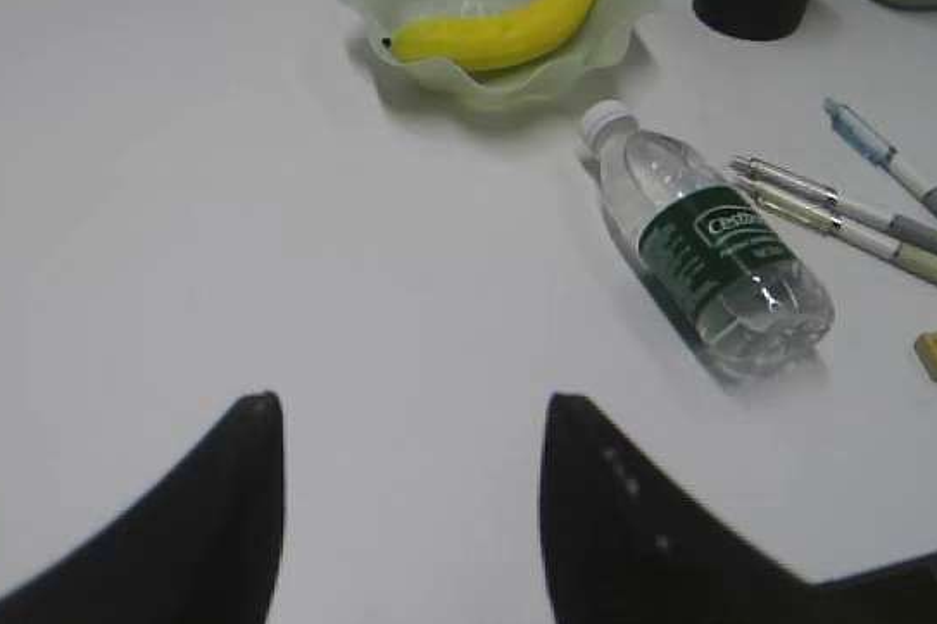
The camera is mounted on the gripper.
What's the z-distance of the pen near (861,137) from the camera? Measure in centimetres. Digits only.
53.2
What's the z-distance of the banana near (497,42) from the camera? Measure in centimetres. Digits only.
54.9
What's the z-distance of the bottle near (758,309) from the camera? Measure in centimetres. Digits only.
38.9
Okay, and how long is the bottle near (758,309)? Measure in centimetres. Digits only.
17.7
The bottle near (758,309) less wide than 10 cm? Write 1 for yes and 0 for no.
1
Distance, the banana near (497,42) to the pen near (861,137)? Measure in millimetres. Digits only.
233
